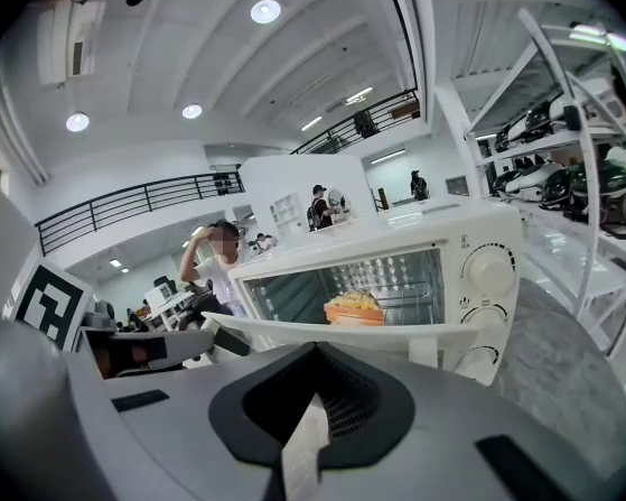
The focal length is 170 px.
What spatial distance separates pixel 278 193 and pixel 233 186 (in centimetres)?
172.6

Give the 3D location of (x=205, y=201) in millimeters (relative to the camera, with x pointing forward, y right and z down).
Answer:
(4002, -2854, -1316)

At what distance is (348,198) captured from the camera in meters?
3.571

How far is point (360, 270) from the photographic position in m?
0.449

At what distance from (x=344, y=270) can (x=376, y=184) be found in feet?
16.357

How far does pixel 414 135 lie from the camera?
11.487 feet

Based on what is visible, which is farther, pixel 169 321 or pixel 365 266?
pixel 169 321

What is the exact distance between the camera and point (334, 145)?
474.5 centimetres

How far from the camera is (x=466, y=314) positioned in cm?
12.8

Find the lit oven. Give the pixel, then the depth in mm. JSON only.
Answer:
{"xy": [413, 269], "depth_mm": 366}

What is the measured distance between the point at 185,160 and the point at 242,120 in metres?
2.665

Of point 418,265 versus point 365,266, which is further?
point 365,266

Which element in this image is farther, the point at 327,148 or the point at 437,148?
the point at 327,148

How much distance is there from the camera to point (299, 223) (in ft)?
14.024

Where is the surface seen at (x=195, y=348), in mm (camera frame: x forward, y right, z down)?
(146, -128, 103)

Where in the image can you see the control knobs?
(489, 267)

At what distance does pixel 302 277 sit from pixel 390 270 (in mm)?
232

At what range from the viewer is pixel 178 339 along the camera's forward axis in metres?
0.132

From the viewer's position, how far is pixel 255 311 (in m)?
0.318
